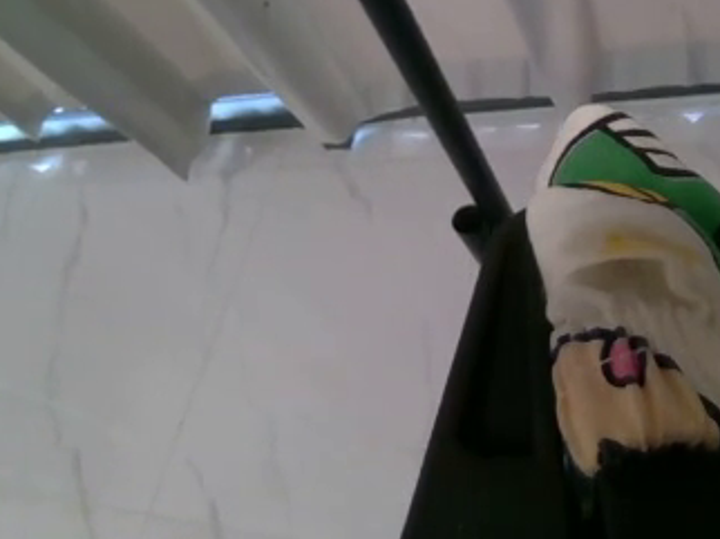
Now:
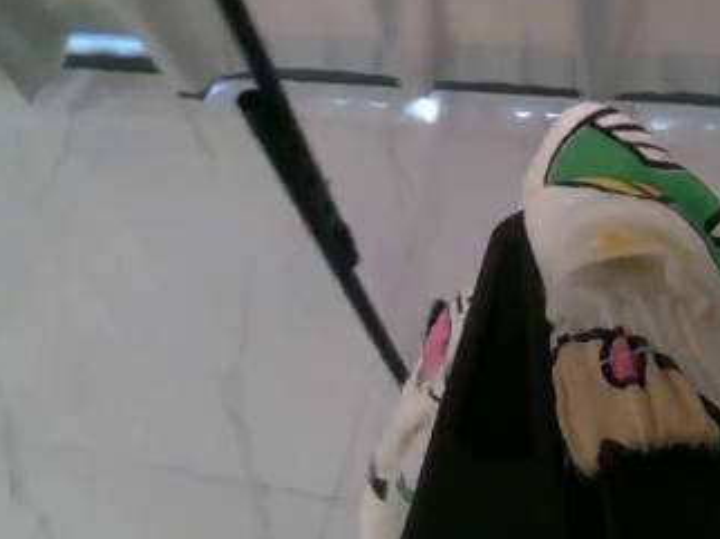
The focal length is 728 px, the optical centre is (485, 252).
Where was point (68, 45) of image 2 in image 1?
[211, 113]
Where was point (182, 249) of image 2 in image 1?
[353, 312]
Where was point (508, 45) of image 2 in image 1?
[671, 44]
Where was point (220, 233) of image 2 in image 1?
[389, 291]
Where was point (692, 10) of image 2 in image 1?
out of view
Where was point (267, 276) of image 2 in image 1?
[445, 334]
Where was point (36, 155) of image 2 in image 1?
[199, 228]
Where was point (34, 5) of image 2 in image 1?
[177, 79]
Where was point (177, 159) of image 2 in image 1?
[334, 216]
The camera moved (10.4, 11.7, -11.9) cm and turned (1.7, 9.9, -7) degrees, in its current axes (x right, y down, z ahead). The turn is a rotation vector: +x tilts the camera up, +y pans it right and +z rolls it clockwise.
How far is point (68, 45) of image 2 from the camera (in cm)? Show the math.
Same point in image 1: (211, 113)
Lens distortion: small
Without the rotation = (211, 113) rotated by (-1.7, -9.9, 7) degrees = (78, 82)
Disparity in y = 82 − 45 = 37 px
Pixels from centre = 82 − 252 = -170 px
Depth = (focal length × move down − pixels from centre × move ahead) ÷ disparity = (728 × 11.7 − (-170) × (-11.9)) ÷ 37 = (8517.6 − 2023) ÷ 37 = 6494.6 ÷ 37 = 175.5 cm
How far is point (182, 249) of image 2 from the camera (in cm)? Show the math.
Same point in image 1: (353, 312)
Lens distortion: small
Without the rotation = (353, 312) rotated by (-1.7, -9.9, 7) degrees = (209, 312)
Disparity in y = 312 − 249 = 63 px
Pixels from centre = 312 − 252 = 60 px
Depth = (focal length × move down − pixels from centre × move ahead) ÷ disparity = (728 × 11.7 − 60 × (-11.9)) ÷ 63 = (8517.6 − (-714)) ÷ 63 = 9231.6 ÷ 63 = 146.5 cm
